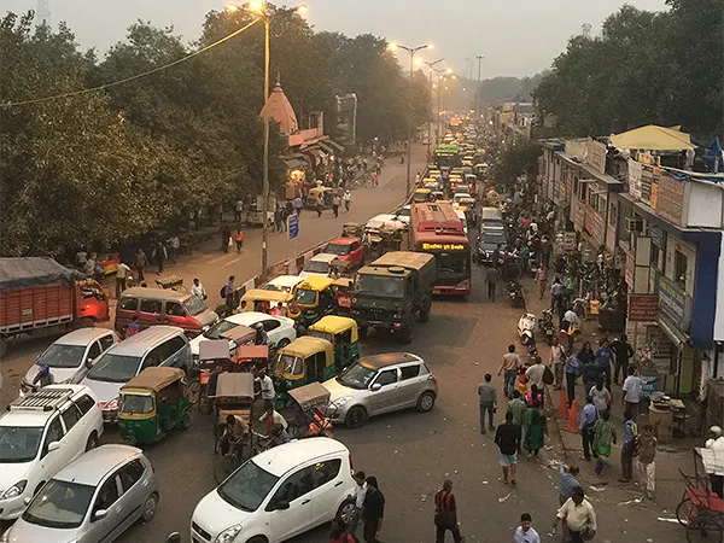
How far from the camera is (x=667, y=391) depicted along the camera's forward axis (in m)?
18.2

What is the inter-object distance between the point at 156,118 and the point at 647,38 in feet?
87.4

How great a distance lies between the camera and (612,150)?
1077 inches

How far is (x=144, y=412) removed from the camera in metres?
15.3

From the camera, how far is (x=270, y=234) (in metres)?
43.2

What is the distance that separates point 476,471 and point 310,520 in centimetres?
415

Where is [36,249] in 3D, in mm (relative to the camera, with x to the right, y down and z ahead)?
(-10383, -713, 26016)

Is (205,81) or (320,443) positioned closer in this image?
(320,443)

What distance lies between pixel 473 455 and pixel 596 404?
2575 mm

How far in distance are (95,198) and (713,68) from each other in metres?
25.8

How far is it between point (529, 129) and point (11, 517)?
60.6 m

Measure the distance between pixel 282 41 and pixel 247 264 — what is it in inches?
1151

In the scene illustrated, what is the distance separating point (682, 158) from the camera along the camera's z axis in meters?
26.3

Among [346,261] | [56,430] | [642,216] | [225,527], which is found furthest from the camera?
[346,261]

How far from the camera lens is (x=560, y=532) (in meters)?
12.6

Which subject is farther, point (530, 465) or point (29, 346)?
point (29, 346)

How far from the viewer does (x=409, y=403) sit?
17.9 m

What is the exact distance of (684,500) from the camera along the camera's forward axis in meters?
12.8

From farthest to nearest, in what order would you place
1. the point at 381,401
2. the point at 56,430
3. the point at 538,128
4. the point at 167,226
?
the point at 538,128, the point at 167,226, the point at 381,401, the point at 56,430

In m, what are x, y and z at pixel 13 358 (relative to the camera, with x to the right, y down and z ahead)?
(-9.26, 2.33, 21.67)

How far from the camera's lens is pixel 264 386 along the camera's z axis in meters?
16.6

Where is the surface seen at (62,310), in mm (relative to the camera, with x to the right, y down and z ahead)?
(-8447, 1105, 22953)

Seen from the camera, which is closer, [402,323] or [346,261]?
[402,323]
